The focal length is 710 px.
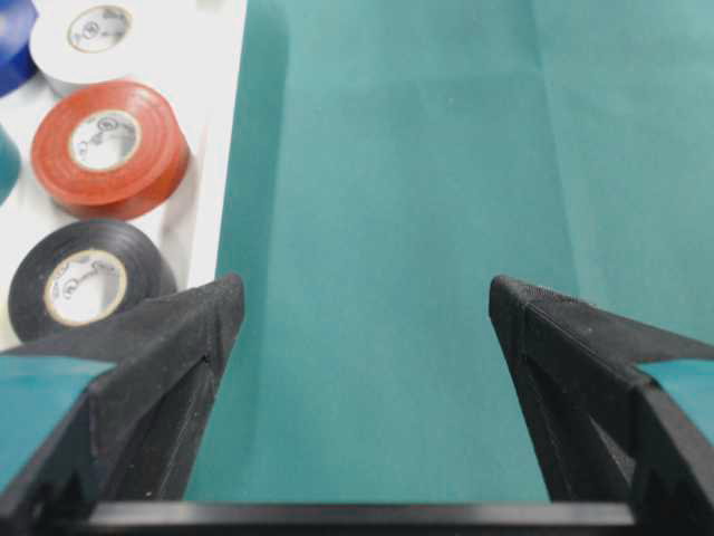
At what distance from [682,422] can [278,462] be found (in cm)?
23.0

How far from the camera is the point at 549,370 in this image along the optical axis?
0.126 m

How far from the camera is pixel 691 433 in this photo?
0.085m

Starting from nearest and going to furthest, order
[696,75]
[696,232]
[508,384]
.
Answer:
[508,384], [696,232], [696,75]

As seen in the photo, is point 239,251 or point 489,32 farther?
point 489,32

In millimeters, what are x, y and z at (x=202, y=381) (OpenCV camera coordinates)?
(-29, 24, 143)

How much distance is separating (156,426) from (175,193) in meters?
0.239

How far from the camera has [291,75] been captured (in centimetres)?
39.0

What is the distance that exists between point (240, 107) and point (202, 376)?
263 mm

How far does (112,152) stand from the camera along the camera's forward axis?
373 mm

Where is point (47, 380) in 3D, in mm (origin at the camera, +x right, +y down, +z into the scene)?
(-41, 16, 98)

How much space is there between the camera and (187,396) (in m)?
0.139

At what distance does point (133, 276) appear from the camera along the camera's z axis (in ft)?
1.043

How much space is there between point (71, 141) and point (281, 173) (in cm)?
10.5

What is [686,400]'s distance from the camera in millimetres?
88

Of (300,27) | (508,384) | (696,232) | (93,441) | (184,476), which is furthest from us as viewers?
(300,27)

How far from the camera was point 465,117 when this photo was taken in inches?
14.51

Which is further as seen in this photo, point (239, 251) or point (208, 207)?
point (239, 251)

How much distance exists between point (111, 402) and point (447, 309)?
23.2 centimetres

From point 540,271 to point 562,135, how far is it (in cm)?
7.9

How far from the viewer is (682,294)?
1.038 feet

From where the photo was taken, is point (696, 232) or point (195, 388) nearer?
point (195, 388)

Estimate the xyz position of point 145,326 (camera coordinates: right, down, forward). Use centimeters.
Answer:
(-3.5, 1.1, 12.4)
